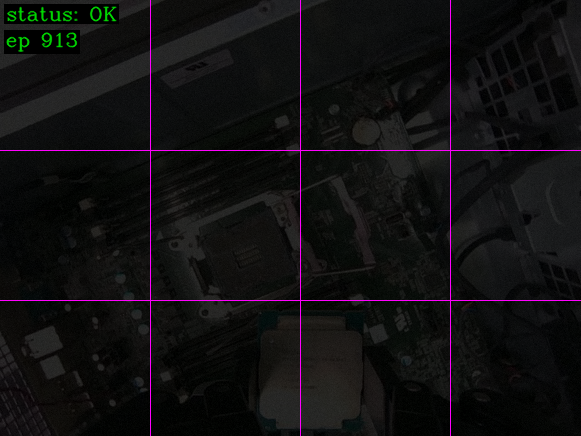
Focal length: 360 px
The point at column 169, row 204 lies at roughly 26.7 cm from the camera.
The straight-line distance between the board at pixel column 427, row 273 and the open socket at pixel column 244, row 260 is 14.0 cm.
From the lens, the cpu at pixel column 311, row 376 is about 14.6 cm away.
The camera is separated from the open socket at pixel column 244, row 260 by 27.0 cm.
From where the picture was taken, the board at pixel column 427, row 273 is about 27.5 cm away.
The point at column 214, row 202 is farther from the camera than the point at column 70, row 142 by 8.6 cm.
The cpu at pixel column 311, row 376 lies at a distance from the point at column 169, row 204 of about 17.4 cm.
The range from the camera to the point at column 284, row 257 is 26.8 cm.
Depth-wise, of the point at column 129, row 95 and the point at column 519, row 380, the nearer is the point at column 129, row 95.
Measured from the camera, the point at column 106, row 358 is 27.1 cm away.
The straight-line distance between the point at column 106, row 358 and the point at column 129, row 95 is 21.2 cm.
